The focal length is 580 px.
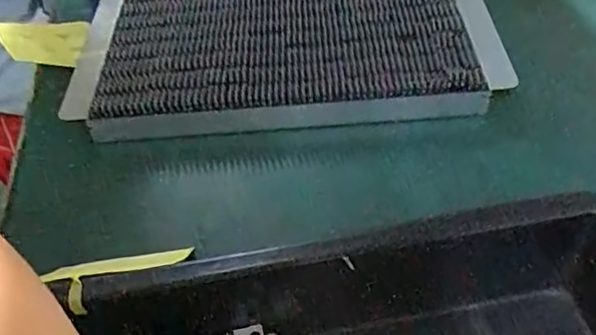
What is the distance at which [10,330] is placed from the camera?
24.4cm

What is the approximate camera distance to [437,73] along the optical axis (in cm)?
49.3

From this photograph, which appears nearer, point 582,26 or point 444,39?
point 444,39

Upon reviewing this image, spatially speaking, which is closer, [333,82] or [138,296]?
[138,296]

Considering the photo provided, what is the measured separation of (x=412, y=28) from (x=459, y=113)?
0.325ft

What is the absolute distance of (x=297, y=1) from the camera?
593 millimetres

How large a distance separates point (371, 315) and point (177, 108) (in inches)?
9.47

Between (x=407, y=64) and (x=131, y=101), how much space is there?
0.233 m

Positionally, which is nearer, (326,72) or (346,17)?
(326,72)

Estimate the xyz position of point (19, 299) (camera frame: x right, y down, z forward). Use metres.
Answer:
(-0.123, 0.059, 0.258)

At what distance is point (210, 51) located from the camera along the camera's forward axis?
534mm

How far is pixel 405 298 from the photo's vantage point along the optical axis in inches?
13.59

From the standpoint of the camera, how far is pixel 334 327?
0.345m

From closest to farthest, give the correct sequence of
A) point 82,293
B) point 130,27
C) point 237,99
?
point 82,293, point 237,99, point 130,27

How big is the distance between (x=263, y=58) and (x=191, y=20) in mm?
99

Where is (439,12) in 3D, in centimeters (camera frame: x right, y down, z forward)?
(13.4, -14.5, 56.0)

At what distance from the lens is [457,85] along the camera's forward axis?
485 mm

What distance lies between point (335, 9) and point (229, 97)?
0.552 feet

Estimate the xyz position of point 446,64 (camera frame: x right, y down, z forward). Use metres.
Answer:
(0.127, -0.087, 0.502)

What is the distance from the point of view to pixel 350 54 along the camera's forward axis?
1.717ft

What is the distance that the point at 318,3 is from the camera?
0.597 meters

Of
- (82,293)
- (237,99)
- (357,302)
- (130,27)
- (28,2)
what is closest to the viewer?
(82,293)

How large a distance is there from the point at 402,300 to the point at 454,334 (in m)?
0.037
